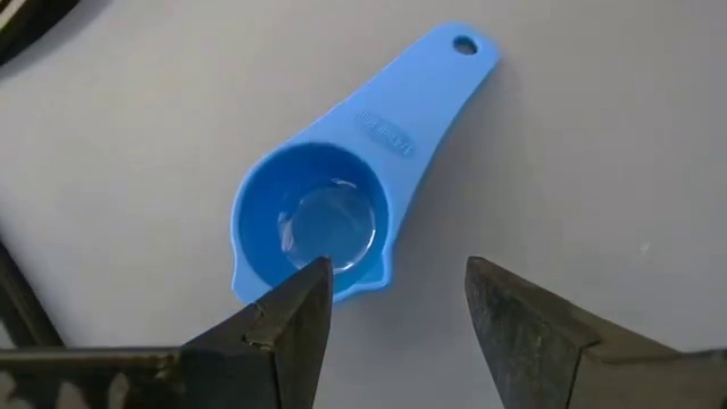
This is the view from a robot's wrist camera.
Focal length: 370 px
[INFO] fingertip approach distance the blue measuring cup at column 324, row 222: 5.5 cm
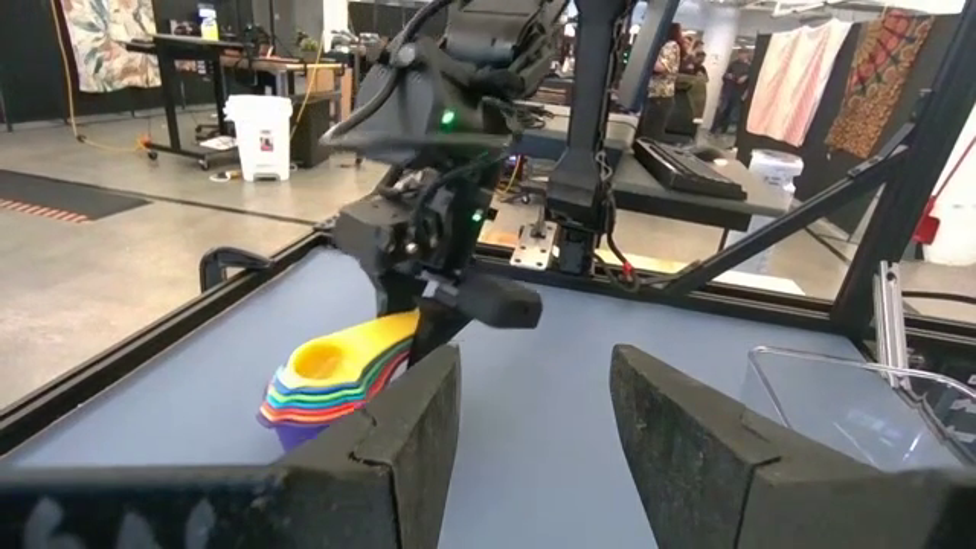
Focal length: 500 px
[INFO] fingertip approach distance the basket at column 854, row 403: 26.6 cm
